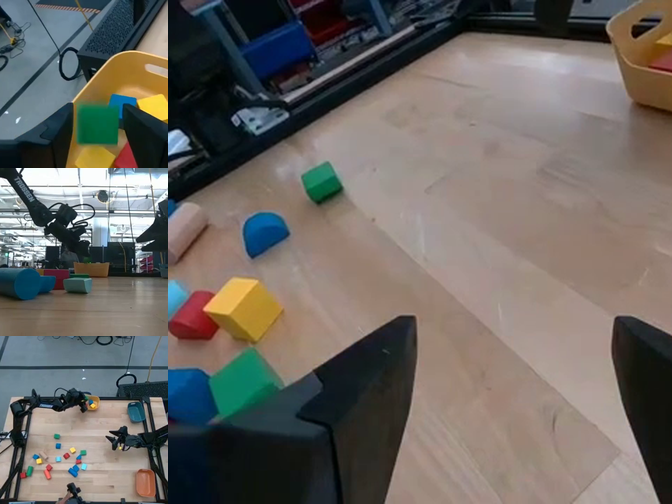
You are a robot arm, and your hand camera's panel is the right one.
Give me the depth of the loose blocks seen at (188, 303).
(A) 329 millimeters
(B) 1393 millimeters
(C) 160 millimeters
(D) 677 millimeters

A

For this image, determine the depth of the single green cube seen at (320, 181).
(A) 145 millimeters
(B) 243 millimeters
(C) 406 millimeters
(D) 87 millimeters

C

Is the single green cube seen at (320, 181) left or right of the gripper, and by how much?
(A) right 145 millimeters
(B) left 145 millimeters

B

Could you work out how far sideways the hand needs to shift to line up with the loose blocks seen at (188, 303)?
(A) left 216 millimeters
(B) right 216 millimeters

A

